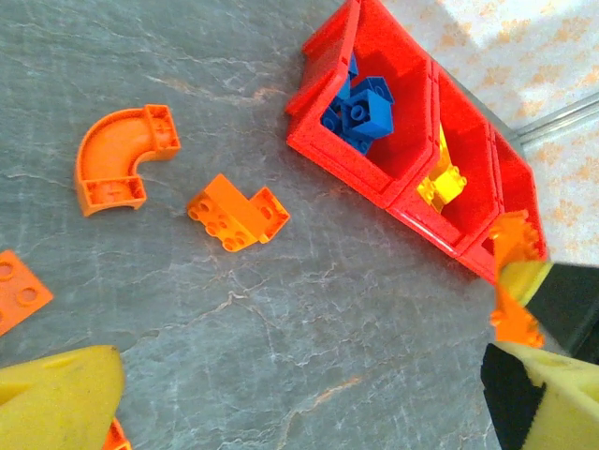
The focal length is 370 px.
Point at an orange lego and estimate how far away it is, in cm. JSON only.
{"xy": [127, 138], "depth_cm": 22.8}
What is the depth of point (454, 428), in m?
0.365
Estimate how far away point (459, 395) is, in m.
0.386
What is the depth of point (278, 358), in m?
0.263
